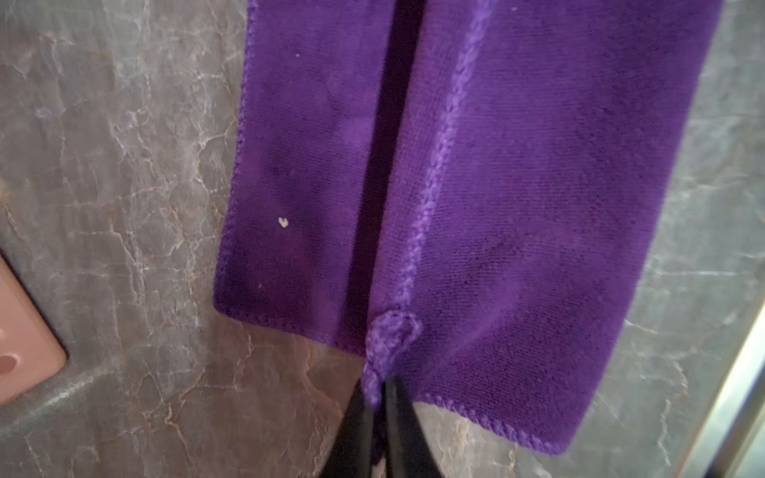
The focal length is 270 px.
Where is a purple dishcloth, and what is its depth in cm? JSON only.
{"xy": [527, 130], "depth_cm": 9.2}
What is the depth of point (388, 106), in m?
0.104
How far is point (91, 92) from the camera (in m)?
0.128
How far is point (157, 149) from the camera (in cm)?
12.8
